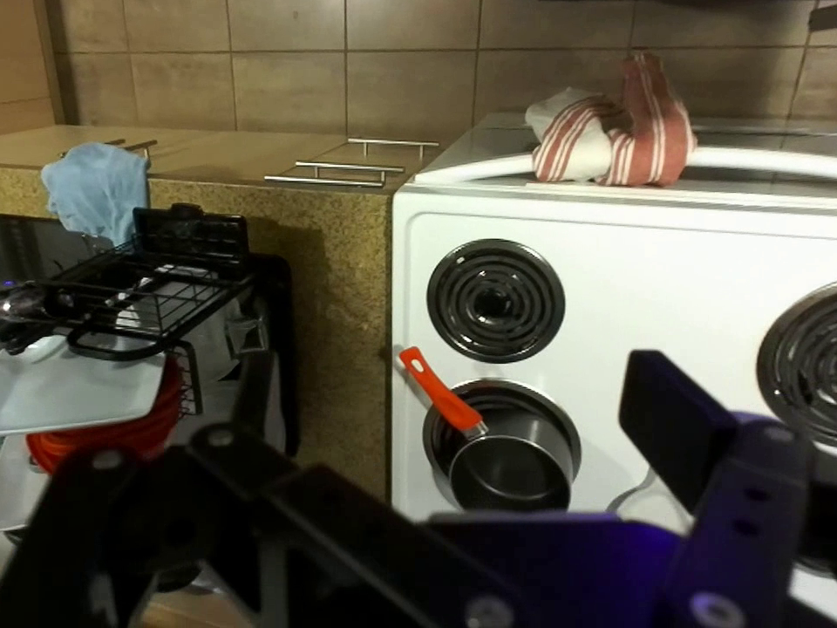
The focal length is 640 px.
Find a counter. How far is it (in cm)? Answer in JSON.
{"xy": [339, 349], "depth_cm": 105.2}
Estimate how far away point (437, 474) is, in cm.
103.0
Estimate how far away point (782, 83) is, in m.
1.410
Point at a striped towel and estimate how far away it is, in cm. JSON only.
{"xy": [650, 131], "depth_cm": 80.4}
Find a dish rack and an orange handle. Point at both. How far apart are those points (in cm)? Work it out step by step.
Dish rack: at (201, 314), depth ≈ 81.3 cm
Orange handle: at (440, 392), depth ≈ 86.1 cm
Gap in the image plane ≈ 32.9 cm
Depth gap = 86.1 − 81.3 = 4.8 cm
Straight-line distance = √(gap in the image plane² + depth gap²) = √(32.9² + 4.8²) = 33.2 cm
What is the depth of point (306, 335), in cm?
106.1
